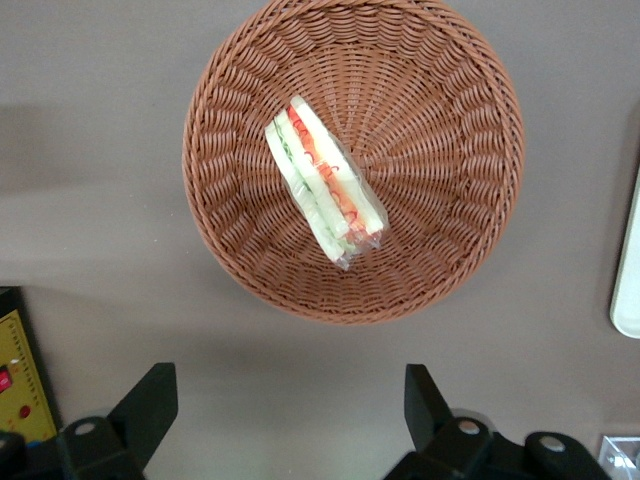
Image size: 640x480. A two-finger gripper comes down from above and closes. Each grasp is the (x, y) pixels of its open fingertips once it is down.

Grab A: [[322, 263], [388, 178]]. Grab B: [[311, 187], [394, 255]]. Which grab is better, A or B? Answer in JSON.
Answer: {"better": "A", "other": "slips"}

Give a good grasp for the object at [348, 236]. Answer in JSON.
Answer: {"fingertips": [[288, 231], [386, 174]]}

